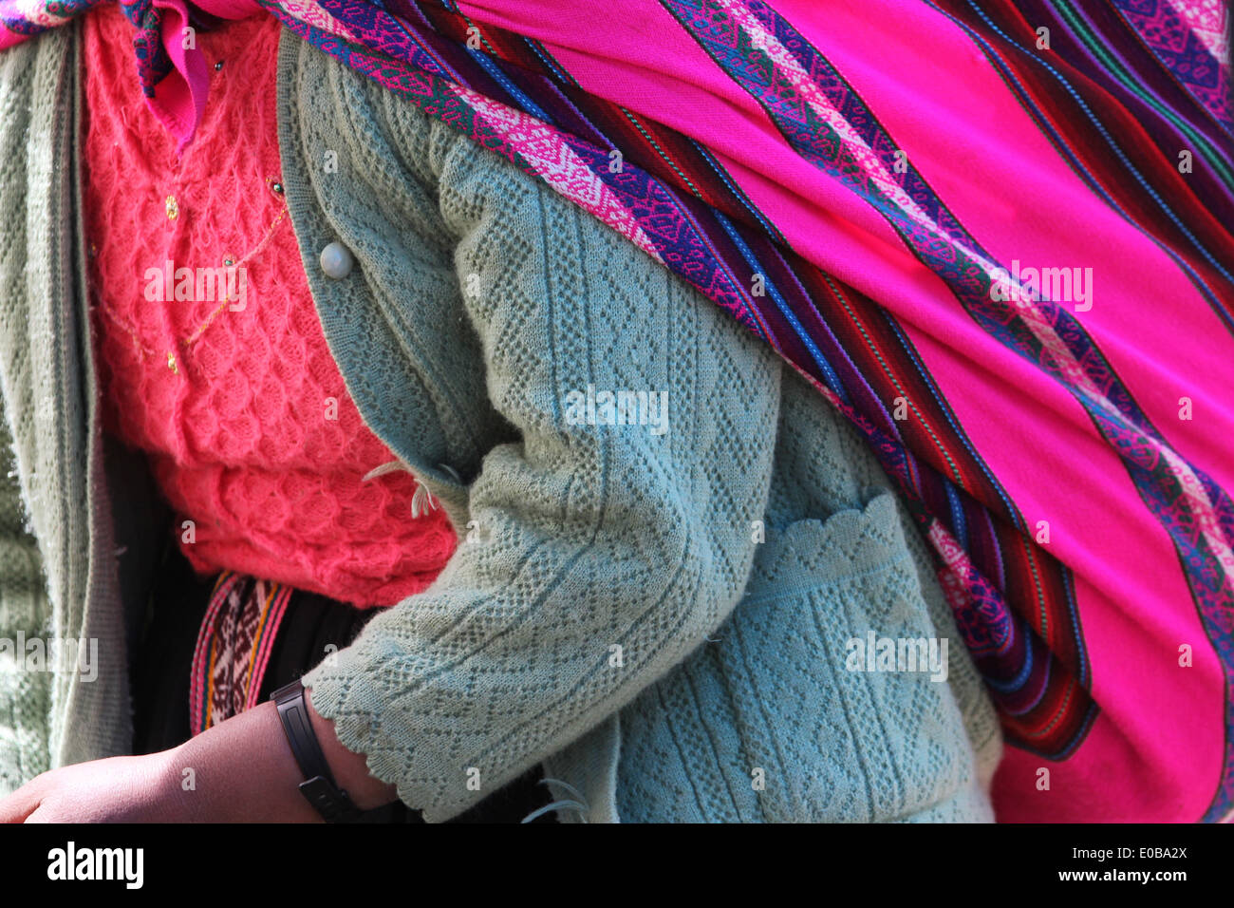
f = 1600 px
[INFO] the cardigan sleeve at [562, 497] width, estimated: 5 inches
